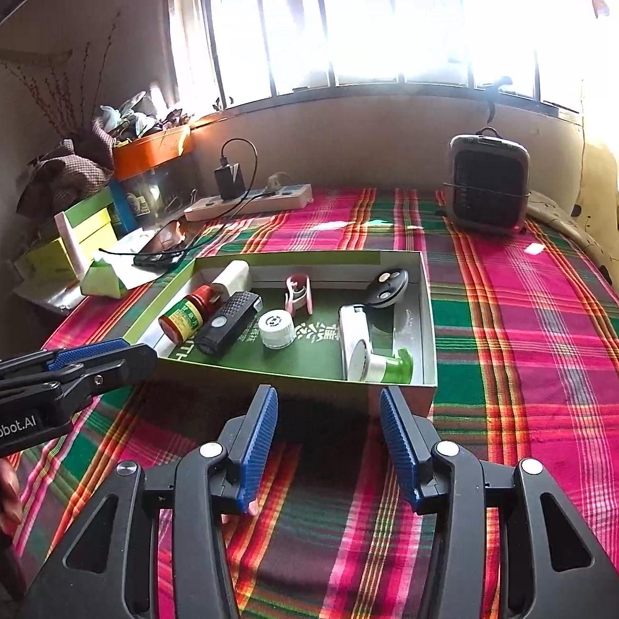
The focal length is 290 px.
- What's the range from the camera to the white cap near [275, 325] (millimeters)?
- about 222 mm
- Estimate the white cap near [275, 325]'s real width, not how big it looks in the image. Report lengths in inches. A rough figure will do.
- about 1 in
